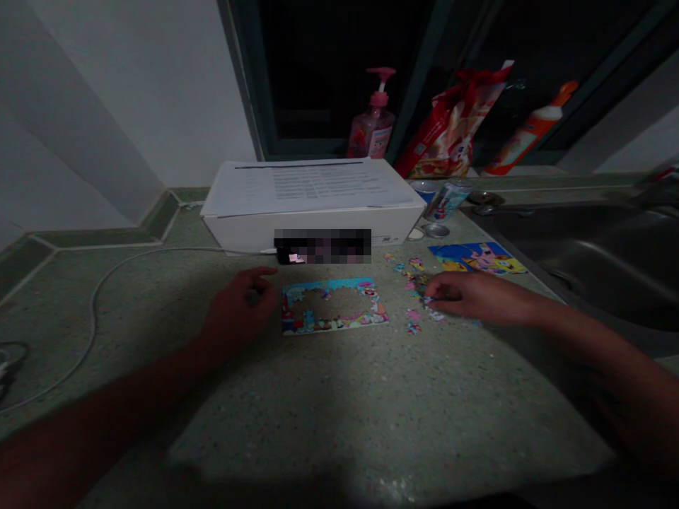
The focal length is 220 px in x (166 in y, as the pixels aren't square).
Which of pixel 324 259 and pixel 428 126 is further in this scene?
pixel 428 126

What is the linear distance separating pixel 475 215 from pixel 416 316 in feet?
1.297

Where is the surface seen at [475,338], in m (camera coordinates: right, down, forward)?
(0.188, 0.155, 0.320)

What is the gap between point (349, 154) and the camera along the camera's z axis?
51.1cm

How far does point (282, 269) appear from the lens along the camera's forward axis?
0.383 metres

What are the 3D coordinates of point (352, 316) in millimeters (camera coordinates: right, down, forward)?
(17, 122, 326)

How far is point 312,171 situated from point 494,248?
41.9 centimetres

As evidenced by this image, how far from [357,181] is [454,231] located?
26.9 centimetres

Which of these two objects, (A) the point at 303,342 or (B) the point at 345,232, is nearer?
(A) the point at 303,342

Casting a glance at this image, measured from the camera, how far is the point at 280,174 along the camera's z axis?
400mm

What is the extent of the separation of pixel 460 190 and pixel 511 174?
0.353 metres

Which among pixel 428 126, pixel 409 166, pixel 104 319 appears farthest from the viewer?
pixel 409 166

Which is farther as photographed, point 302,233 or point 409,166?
point 409,166

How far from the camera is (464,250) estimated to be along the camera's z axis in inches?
18.02

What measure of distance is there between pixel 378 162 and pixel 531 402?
539 millimetres

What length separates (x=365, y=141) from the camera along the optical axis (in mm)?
473

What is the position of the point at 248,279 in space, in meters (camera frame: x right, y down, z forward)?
(-0.121, 0.045, 0.283)

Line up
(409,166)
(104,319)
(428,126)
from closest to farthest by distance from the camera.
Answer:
(104,319) < (428,126) < (409,166)

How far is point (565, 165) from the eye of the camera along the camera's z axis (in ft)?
2.294

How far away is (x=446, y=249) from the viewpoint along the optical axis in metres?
0.457

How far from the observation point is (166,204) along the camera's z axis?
44.9cm

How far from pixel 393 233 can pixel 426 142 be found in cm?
30.6

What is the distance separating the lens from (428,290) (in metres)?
0.344
